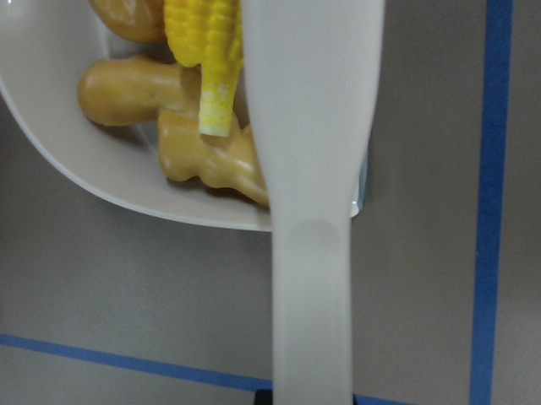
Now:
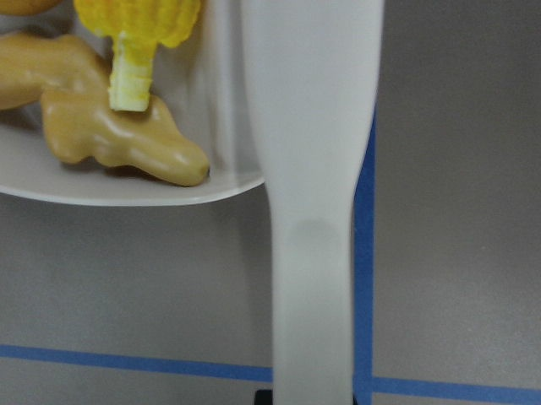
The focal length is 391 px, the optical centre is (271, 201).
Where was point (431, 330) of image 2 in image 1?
out of view
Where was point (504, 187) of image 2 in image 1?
out of view
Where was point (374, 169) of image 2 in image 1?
[503, 189]
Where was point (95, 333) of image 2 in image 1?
[189, 347]
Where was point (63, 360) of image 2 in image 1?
[156, 372]
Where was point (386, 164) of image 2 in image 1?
[517, 185]
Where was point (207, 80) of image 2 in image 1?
hidden
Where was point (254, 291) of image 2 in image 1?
[357, 315]
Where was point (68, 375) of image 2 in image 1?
[159, 387]
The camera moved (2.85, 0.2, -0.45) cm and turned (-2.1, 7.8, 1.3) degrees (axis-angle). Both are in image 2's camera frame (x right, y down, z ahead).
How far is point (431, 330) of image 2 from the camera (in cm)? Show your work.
Match in image 1: out of view, so can't triangulate
Estimated depth ≈ 20.8 cm
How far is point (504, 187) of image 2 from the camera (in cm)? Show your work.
Match in image 1: out of view, so can't triangulate
Estimated depth ≈ 18.3 cm
